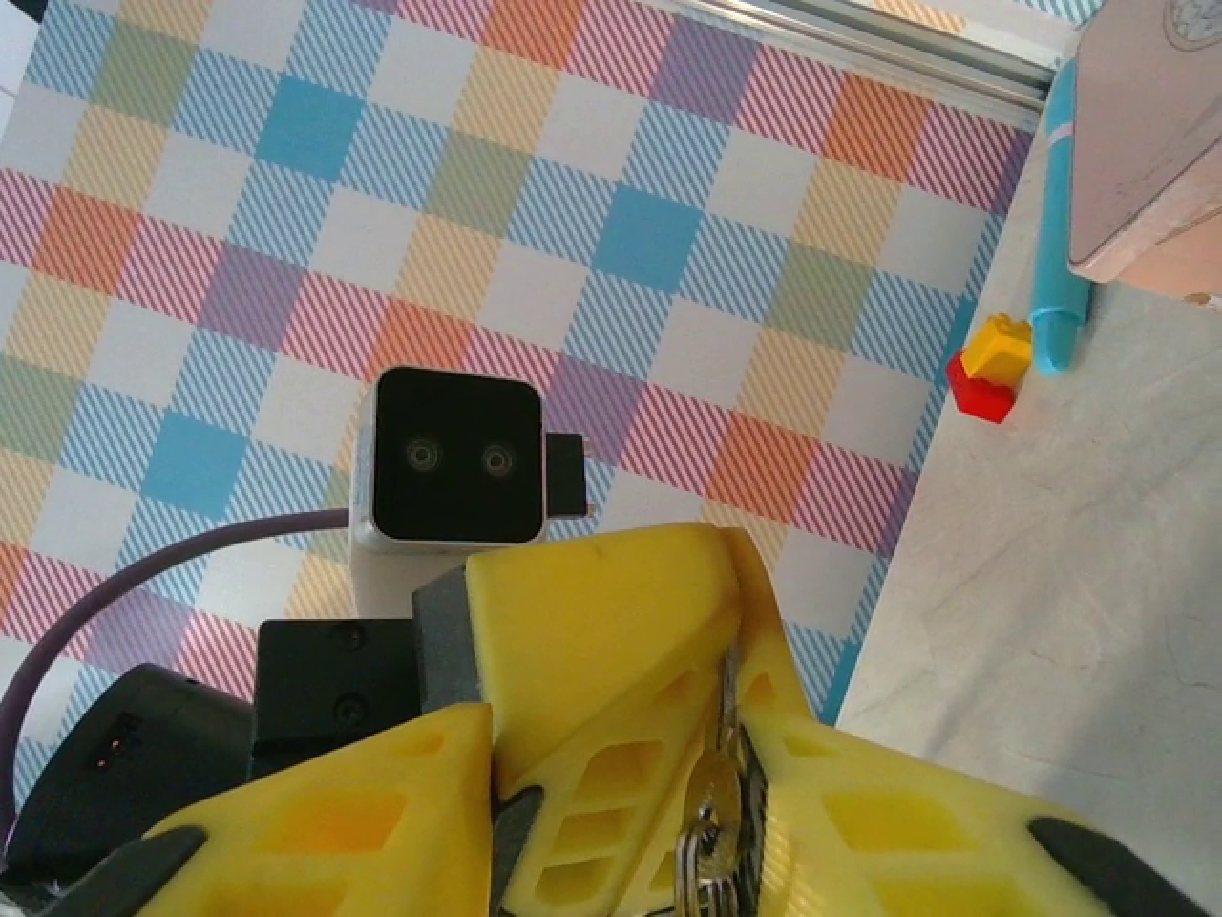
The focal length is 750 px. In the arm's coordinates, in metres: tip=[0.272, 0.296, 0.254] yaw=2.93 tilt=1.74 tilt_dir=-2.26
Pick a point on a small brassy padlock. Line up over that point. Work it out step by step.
Small brassy padlock: at (711, 795)
Where the gripper would land: (614, 744)
Offset right in the image: about -0.003 m
Offset up in the image: about 0.003 m
Image right, in the arm's axes = (cos(yaw), sin(yaw)) = (cos(2.93), sin(2.93)) = (-0.978, 0.210)
Image up, in the arm's axes = (-sin(yaw), cos(yaw)) = (-0.210, -0.978)
Move = offset right * image right + offset up * image up = -0.003 * (-0.978, 0.210) + 0.003 * (-0.210, -0.978) = (0.002, -0.004) m
Goal = tip + move = (0.272, 0.296) + (0.002, -0.004) = (0.274, 0.292) m
Distance to move = sqrt(0.002^2 + (-0.004)^2) = 0.004 m
Lined up to begin with (within 0.02 m)? 0.004 < 0.02, so yes
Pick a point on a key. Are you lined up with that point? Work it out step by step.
Key: at (726, 681)
Where the gripper would land: (614, 744)
Offset right in the image: about 0.011 m
Offset up in the image: about 0.001 m
Image right, in the arm's axes = (cos(yaw), sin(yaw)) = (cos(2.93), sin(2.93)) = (-0.978, 0.210)
Image up, in the arm's axes = (-sin(yaw), cos(yaw)) = (-0.210, -0.978)
Move = offset right * image right + offset up * image up = 0.011 * (-0.978, 0.210) + 0.001 * (-0.210, -0.978) = (-0.011, 0.001) m
Goal = tip + move = (0.272, 0.296) + (-0.011, 0.001) = (0.261, 0.297) m
Distance to move = sqrt((-0.011)^2 + 0.001^2) = 0.011 m
Lined up (within 0.02 m)? 0.011 < 0.02, so yes
